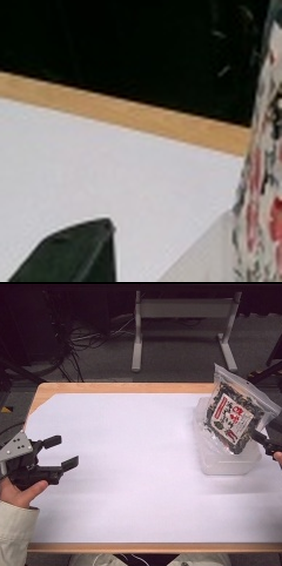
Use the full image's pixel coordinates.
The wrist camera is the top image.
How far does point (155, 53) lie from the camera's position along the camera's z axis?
5.853 feet

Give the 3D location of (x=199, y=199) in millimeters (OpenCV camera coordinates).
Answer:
(41, 41, 441)

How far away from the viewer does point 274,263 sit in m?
0.193

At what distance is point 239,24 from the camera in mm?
1923

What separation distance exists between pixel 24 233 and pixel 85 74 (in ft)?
4.316

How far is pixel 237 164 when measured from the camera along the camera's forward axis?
473 millimetres

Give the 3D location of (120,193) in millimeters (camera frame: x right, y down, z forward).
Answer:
(-13, 38, 460)

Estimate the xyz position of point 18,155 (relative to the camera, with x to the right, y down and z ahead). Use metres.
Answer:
(-0.095, 0.013, 0.532)

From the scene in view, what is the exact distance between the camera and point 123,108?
0.623m

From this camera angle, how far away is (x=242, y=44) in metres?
1.953

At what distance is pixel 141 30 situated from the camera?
1.745 meters

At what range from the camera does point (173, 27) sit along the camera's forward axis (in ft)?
5.822

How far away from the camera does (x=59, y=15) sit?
1.626 metres

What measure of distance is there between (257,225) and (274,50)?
60mm
